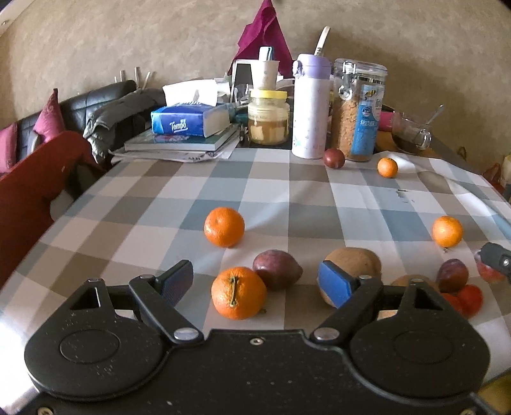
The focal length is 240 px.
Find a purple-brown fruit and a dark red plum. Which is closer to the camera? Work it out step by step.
Purple-brown fruit: pixel (276, 269), depth ≈ 18.8 cm
Dark red plum: pixel (334, 158), depth ≈ 37.8 cm
Comparison: 18.8 < 37.8
Closer to the camera: purple-brown fruit
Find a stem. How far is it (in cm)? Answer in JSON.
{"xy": [233, 291], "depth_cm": 16.1}
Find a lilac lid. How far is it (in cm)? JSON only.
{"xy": [313, 66], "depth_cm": 33.7}
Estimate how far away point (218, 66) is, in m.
1.327
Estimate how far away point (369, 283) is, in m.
0.088
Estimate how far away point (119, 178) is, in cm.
38.4
